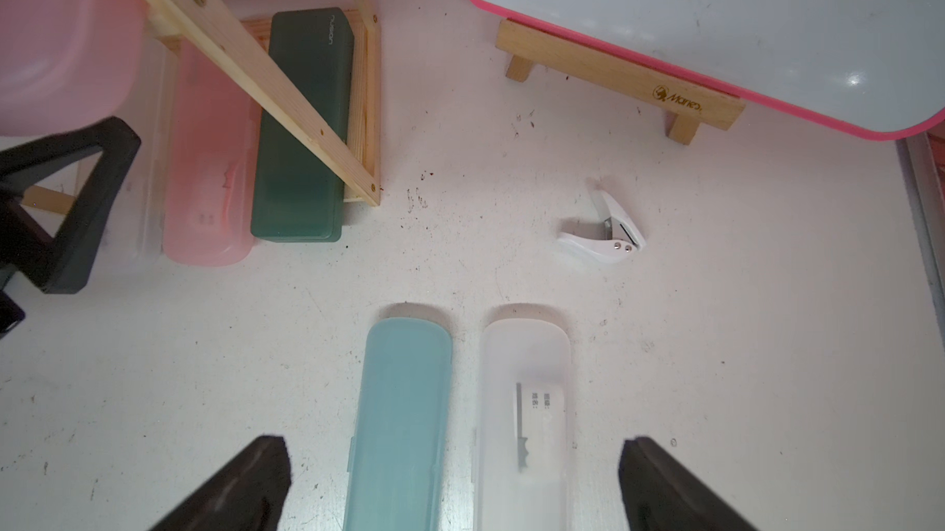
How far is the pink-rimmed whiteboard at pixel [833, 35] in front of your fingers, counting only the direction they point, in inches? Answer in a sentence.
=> The along-axis distance from the fingertips to the pink-rimmed whiteboard at pixel [833, 35] works out to 7.9 inches.
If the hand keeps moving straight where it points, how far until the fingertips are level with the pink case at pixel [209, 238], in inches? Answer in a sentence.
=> The gripper's remaining advance to be level with the pink case at pixel [209, 238] is 8.5 inches.
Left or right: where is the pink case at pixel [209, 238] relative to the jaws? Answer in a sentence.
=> The lateral correction needed for the pink case at pixel [209, 238] is to the left.
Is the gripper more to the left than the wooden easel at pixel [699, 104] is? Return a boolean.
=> true
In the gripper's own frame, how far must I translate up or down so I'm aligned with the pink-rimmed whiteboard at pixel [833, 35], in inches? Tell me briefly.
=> It's 4.3 inches up in the gripper's frame.
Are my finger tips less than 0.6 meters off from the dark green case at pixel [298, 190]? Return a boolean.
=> true
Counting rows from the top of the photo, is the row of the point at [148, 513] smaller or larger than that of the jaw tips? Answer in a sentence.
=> The row number is larger for the point at [148, 513].
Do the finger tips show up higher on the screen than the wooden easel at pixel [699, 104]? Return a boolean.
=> False.
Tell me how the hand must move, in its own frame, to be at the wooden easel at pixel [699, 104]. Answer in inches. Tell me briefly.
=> Shift 7.0 inches right, 2.7 inches up and 8.8 inches forward.
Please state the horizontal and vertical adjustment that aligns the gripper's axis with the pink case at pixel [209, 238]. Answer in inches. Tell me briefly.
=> You'd move 8.7 inches left and 1.3 inches down.
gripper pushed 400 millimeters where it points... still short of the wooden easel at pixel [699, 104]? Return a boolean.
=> false
